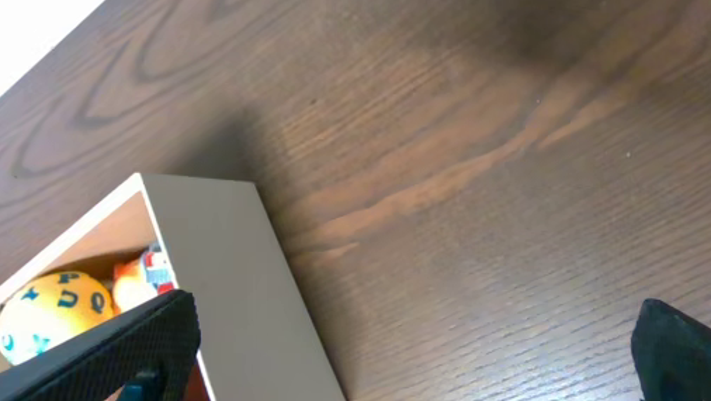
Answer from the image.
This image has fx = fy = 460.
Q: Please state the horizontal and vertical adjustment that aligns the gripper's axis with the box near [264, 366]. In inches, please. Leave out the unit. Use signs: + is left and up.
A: +3.4, -5.8
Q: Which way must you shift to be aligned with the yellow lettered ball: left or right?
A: left
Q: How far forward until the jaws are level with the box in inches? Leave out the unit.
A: 4.8
